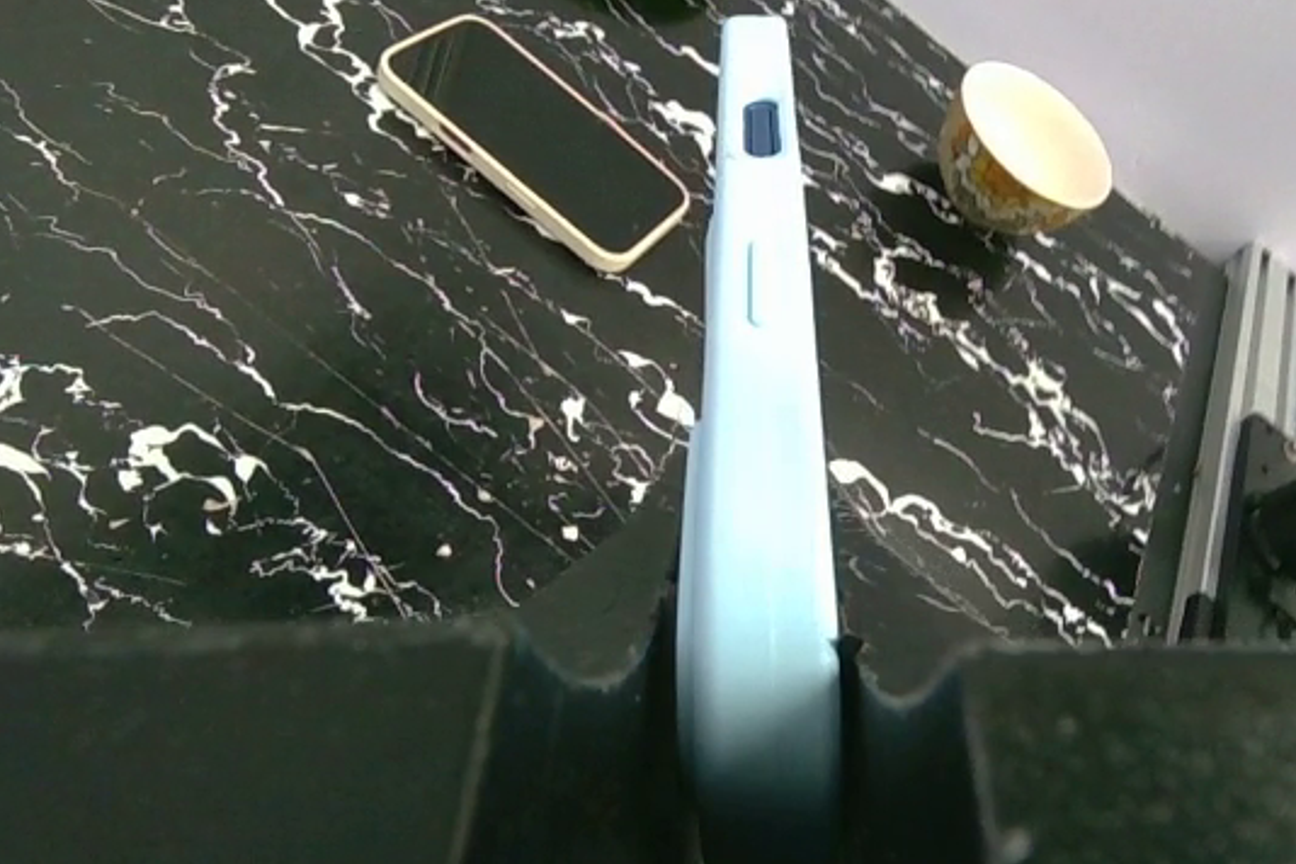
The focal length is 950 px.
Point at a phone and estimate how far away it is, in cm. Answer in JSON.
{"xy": [462, 76], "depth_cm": 45.8}
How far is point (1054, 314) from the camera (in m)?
0.60
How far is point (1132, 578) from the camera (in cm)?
51.1
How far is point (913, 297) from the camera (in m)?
0.55
